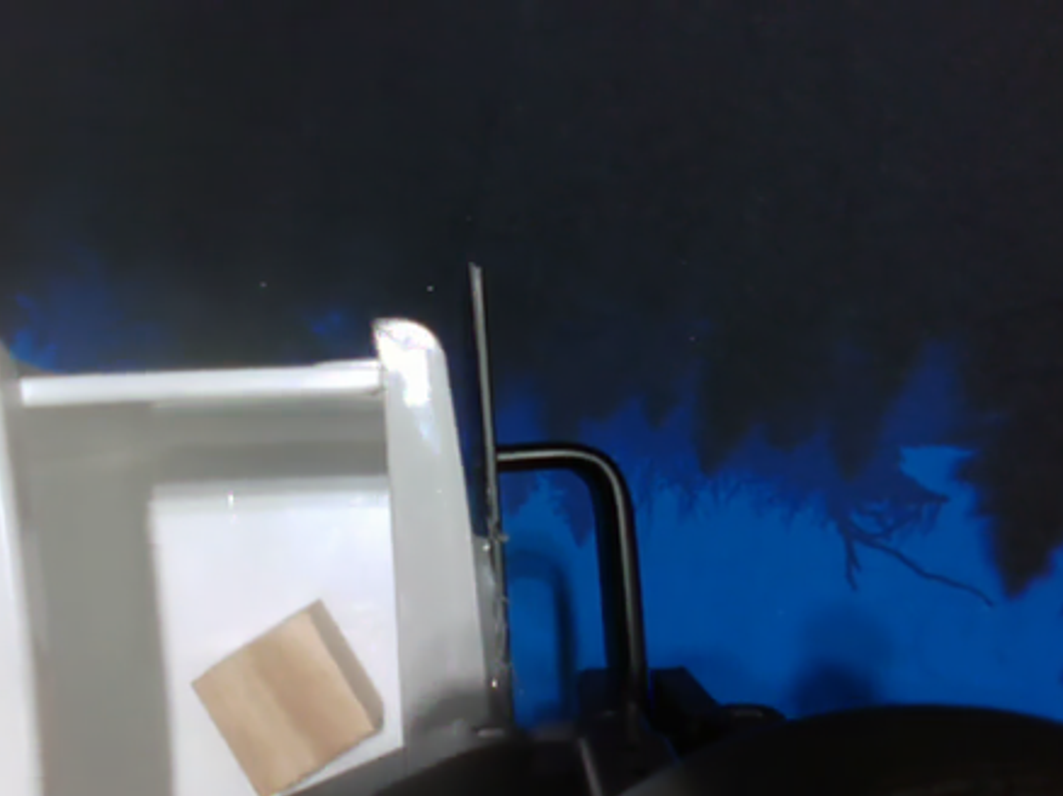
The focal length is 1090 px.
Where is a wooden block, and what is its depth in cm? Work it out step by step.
Position in the image: (287, 695)
Opposite edges: (225, 742), (358, 660)
Size in pixels = √((358 − 225)² + (742 − 660)²) = 156 px
Real size ≈ 3.3 cm
Distance = focal length × real size ÷ size in pixels = 1090 × 3.3 ÷ 156 = 23.1 cm
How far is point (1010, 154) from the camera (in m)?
0.382
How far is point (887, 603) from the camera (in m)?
0.373
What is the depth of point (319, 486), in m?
0.270
